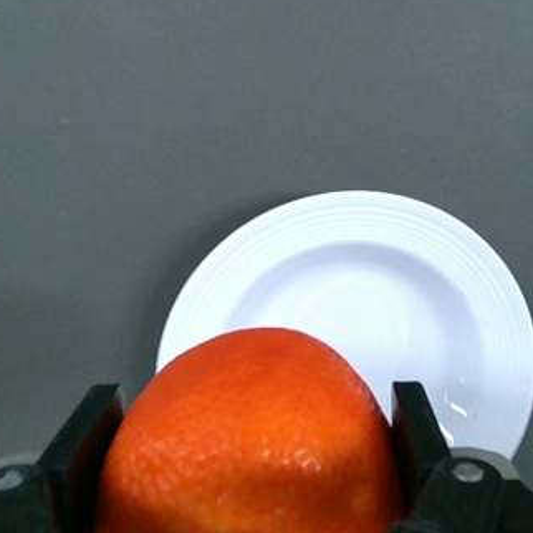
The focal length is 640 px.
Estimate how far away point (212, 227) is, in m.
0.380
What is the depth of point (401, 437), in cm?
13.6
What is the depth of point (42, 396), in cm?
38.5
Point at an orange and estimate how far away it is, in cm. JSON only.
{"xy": [249, 474], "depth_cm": 11.6}
